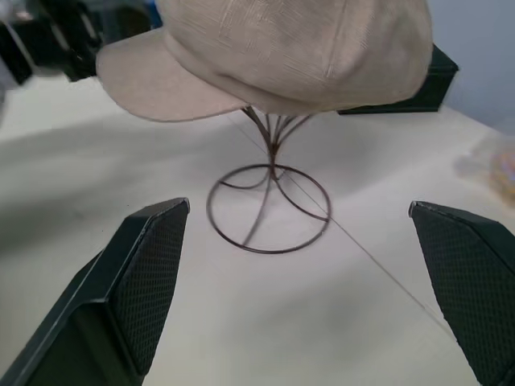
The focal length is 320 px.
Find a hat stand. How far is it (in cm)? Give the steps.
Location: (270, 178)
Opposite edges: (224, 175), (325, 190)
Size in pixels = sqrt((325 - 224)^2 + (190 - 175)^2) = 102 px
Physical size ≈ 13.2 cm
Distance from the camera = focal length * physical size / size in pixels = 320 * 13.2 / 102 = 41.4 cm
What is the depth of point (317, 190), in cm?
40.7
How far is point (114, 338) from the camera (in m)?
0.060
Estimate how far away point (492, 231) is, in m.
0.071
